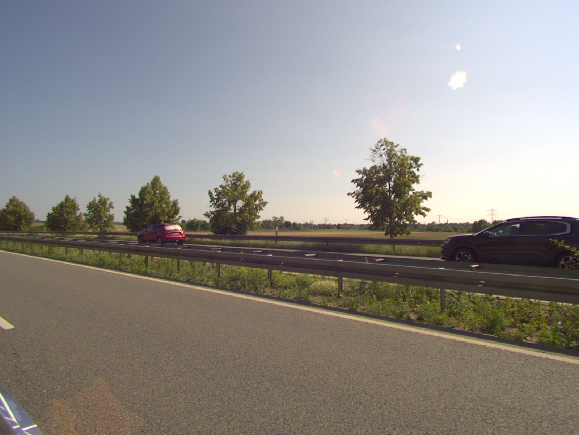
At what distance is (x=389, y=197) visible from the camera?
21178 millimetres

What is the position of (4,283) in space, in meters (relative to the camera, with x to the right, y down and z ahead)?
(-7.14, 1.60, 9.00)

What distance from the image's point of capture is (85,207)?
5067 centimetres

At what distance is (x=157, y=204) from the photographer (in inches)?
1654

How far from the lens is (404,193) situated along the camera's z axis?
22360 mm

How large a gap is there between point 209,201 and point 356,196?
13552 mm

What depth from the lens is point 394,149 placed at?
74.6ft

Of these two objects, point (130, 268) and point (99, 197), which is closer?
point (130, 268)

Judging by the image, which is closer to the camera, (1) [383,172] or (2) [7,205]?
(1) [383,172]

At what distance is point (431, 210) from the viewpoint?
20.8 metres

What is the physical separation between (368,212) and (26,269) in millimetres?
17671

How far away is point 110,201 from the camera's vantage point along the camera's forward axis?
52.6 meters

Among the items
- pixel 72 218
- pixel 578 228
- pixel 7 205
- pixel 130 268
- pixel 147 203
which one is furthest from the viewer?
pixel 7 205

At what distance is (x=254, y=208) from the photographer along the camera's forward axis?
3278 centimetres

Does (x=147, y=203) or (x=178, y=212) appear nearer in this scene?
(x=147, y=203)

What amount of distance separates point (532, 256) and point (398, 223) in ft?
35.0

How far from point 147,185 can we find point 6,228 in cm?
5897

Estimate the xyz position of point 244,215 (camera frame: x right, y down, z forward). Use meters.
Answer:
(-3.90, -0.19, 31.02)

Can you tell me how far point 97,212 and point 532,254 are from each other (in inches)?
2107

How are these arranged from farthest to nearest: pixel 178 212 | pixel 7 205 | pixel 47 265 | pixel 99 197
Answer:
1. pixel 7 205
2. pixel 99 197
3. pixel 178 212
4. pixel 47 265

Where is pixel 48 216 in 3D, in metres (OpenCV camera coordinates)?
(-40.61, -0.11, 60.51)

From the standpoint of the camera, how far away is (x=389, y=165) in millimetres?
22466

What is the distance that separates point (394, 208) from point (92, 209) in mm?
45818
